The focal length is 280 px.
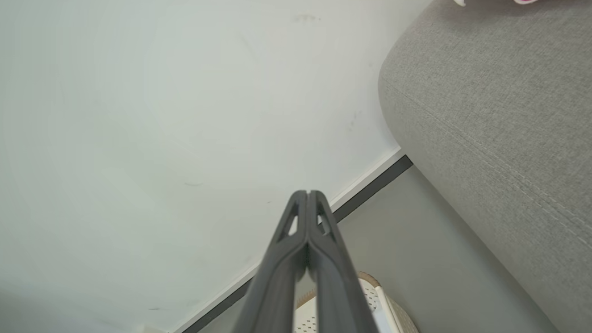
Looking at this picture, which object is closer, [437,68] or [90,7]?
[437,68]

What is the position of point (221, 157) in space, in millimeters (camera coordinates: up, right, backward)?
(20, -169, -635)

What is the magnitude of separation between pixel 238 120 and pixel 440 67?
412 mm

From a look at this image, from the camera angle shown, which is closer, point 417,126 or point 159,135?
point 417,126

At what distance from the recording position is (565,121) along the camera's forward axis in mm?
162

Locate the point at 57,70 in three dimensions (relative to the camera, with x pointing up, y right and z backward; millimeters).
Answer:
(174, -431, -510)

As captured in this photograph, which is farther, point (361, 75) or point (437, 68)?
point (361, 75)

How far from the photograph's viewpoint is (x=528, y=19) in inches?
8.43

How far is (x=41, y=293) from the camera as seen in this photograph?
0.793 m

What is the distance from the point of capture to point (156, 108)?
0.564 meters

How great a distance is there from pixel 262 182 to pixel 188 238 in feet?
0.871

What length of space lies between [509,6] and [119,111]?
63.3 centimetres

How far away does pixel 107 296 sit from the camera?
0.829 m

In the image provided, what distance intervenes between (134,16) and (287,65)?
0.890 ft

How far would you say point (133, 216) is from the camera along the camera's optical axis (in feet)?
2.267

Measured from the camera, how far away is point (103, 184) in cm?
63.7

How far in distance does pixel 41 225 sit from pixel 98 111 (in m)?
0.366

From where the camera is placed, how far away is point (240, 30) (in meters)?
0.510

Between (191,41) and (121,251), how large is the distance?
58.4 centimetres

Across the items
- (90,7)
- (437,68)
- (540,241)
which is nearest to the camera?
(540,241)

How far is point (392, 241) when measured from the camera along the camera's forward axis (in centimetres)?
61.4

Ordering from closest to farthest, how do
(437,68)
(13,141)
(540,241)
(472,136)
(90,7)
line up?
(540,241) → (472,136) → (437,68) → (90,7) → (13,141)

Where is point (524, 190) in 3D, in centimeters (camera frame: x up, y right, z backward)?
(-1.7, 16.0, -17.9)
